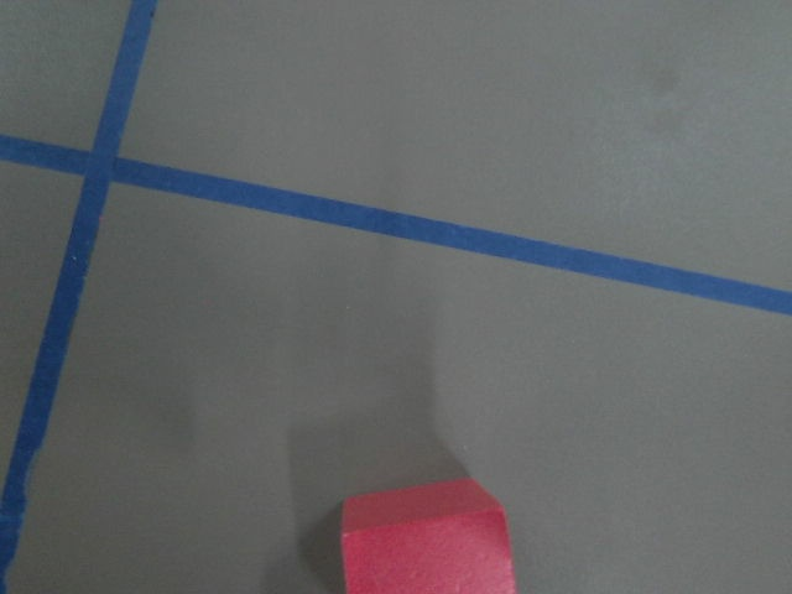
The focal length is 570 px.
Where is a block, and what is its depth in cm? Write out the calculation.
Pixel: (430, 538)
Endpoints: (342, 536), (507, 536)
Size in pixels = 507 - 342 = 165 px
Real size: about 4.8 cm
Depth = focal length * real size / size in pixels = 570 * 4.8 / 165 = 16.6 cm
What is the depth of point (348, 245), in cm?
22.1
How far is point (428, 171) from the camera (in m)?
0.225
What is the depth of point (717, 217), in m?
0.229
